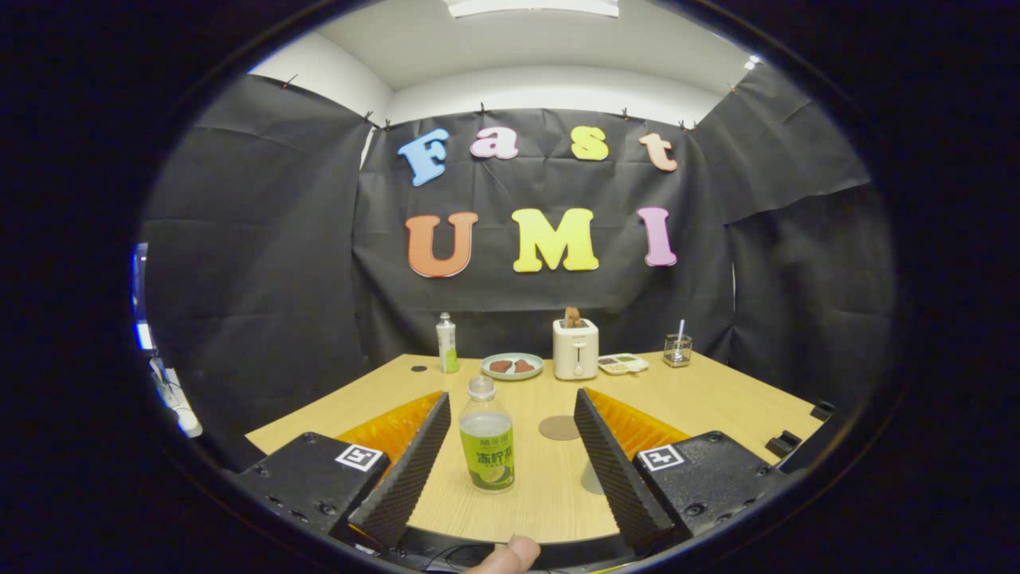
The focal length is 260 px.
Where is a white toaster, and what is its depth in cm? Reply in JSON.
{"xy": [574, 348], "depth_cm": 67.2}
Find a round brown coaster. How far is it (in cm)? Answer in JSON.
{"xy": [559, 427], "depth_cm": 42.8}
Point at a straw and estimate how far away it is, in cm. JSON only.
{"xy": [681, 328], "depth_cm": 74.5}
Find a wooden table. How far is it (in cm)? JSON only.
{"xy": [717, 399], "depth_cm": 40.7}
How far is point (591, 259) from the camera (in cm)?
100.2
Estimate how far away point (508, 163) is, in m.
1.027
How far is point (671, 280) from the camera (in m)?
0.984
